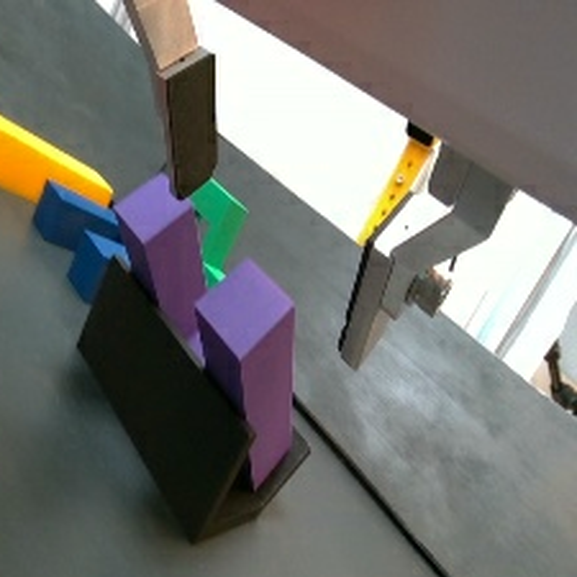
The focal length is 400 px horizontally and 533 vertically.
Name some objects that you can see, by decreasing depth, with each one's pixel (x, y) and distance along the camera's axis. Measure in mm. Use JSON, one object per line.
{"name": "yellow block", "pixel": [414, 155], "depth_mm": 545}
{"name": "green block", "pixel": [221, 216], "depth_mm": 392}
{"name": "blue block", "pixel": [62, 216], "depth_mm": 325}
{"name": "blue block", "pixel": [88, 267], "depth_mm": 291}
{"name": "purple block", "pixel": [160, 234], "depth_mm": 193}
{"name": "black holder", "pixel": [185, 429], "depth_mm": 190}
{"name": "purple block", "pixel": [244, 324], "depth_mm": 161}

